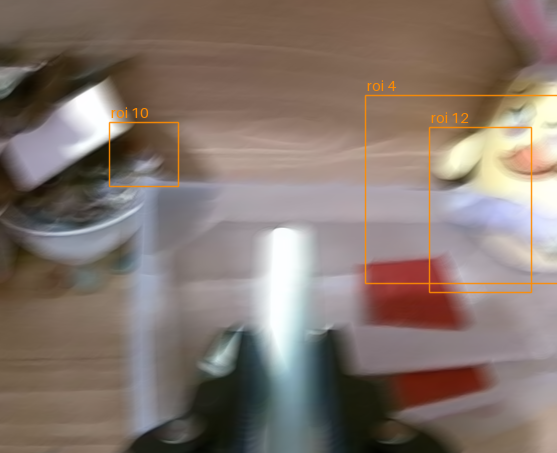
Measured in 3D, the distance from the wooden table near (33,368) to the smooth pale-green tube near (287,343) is 18.6 centimeters.
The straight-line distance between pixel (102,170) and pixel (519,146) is 31.6 centimeters.
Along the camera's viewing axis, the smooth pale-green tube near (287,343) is 11.7 centimeters out.
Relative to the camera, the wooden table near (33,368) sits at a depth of 22.4 centimeters.
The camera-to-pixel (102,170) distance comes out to 27.0 centimeters.
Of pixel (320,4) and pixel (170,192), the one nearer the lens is pixel (170,192).
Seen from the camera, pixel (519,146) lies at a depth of 33.0 centimeters.
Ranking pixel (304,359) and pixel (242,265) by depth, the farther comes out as pixel (242,265).
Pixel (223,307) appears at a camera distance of 28.8 centimeters.
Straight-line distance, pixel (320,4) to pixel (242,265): 20.0 centimeters.
